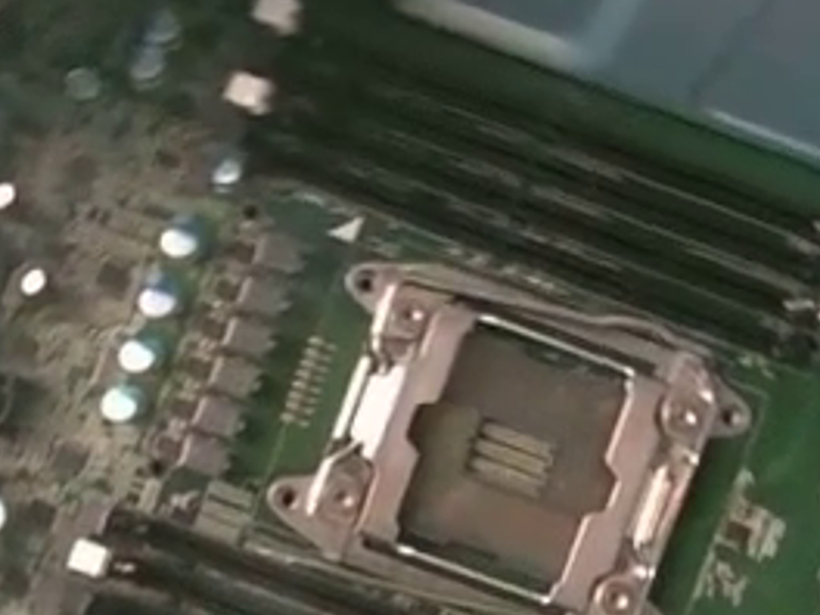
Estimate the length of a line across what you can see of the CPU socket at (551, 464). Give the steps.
Physical size ≈ 8.5 cm
Opposite edges: (346, 394), (681, 509)
Size in pixels = √((681 - 346)² + (509 - 394)²) = 354 px
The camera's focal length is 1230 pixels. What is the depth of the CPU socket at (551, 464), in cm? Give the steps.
Distance from the camera = focal length · physical size / size in pixels = 1230 · 8.5 / 354 = 29.5 cm
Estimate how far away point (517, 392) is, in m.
0.297
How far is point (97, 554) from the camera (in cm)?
28.2
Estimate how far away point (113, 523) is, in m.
0.286
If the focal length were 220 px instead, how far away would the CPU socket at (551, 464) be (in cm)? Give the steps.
Distance from the camera = focal length · physical size / size in pixels = 220 · 8.5 / 354 = 5.3 cm
